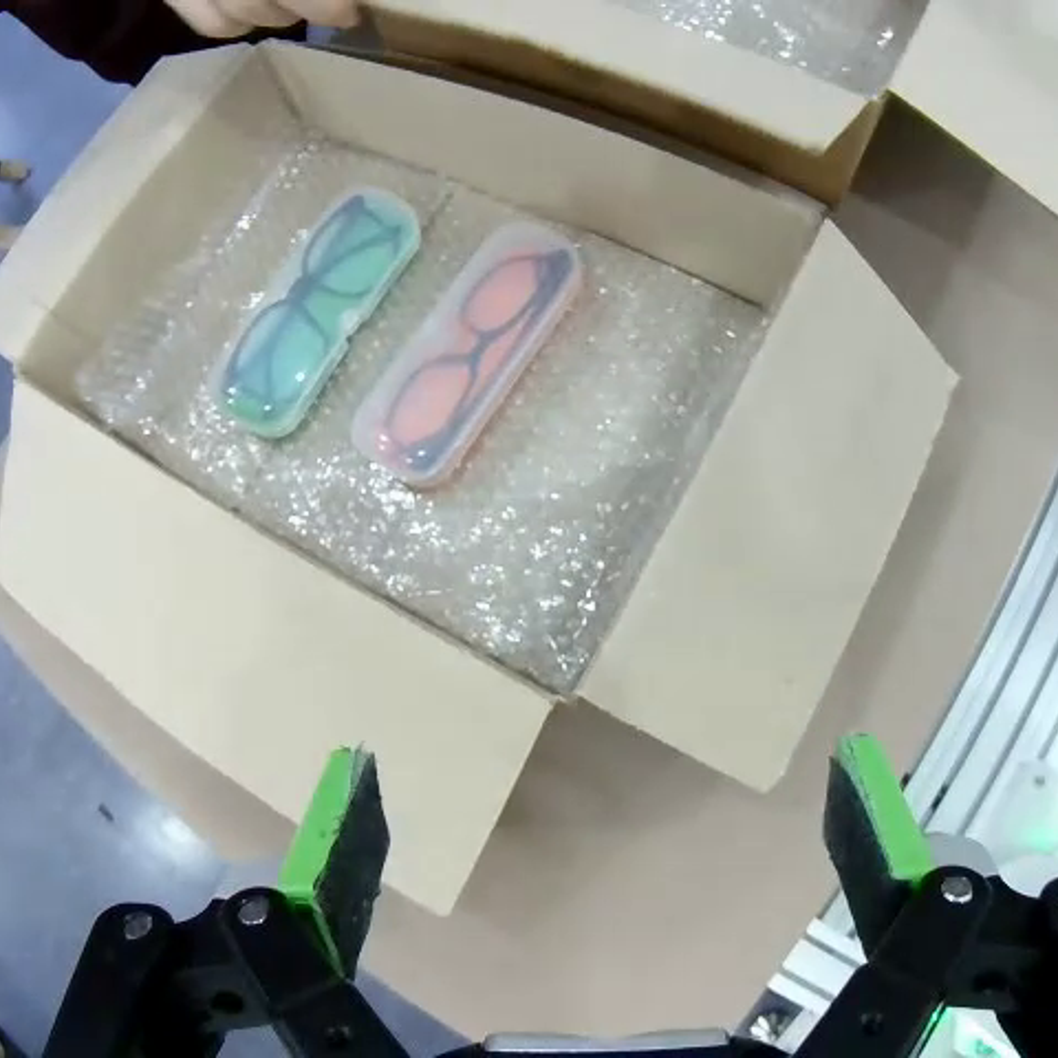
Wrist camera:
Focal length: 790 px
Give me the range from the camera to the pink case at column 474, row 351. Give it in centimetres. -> It's roughly 44.6 cm from the lens.
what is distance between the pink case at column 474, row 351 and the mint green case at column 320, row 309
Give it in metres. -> About 0.094 m, straight-line.
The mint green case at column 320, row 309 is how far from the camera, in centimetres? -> I'd estimate 41.9 cm.
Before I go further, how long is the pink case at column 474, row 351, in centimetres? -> 16.8 cm end to end.
